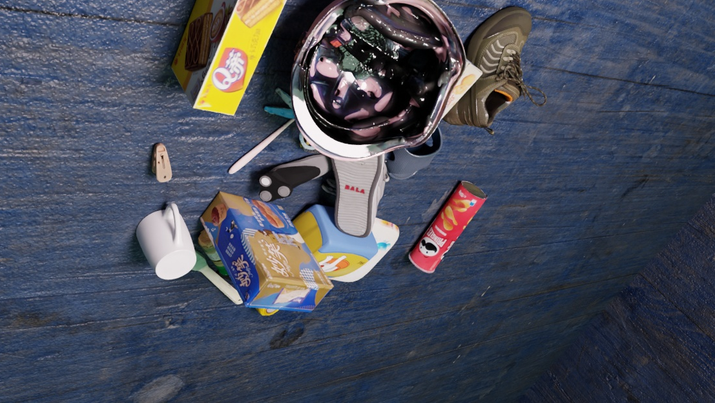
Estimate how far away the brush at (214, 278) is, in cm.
113.8
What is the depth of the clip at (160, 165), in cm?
89.4
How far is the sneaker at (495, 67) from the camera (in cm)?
102.1
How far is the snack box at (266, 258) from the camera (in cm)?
100.5
